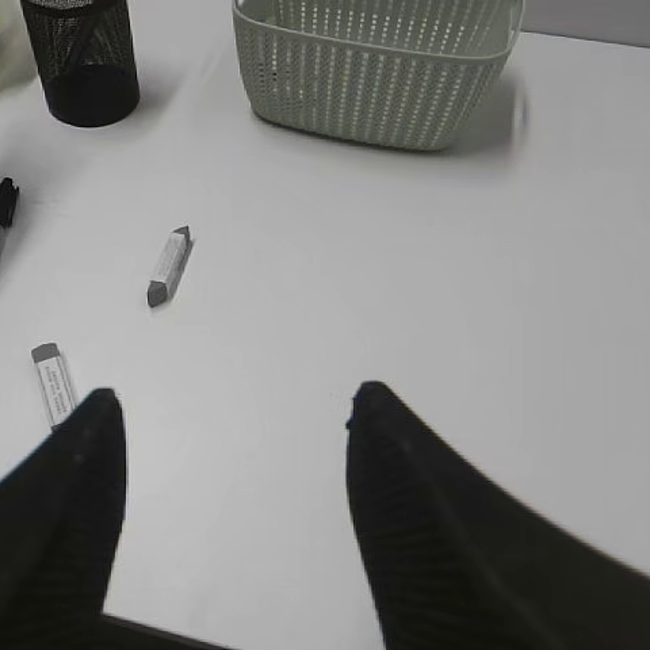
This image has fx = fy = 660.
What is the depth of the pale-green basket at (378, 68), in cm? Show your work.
True size ≈ 18.1 cm
Opposite edges: (241, 75), (499, 75)
Size in pixels = 499 − 241 = 258 px
Distance = focal length × true size ÷ size in pixels = 660 × 18.1 ÷ 258 = 46.3 cm
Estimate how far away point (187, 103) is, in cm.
54.2
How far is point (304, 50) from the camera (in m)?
0.458
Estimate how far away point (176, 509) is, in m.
0.330
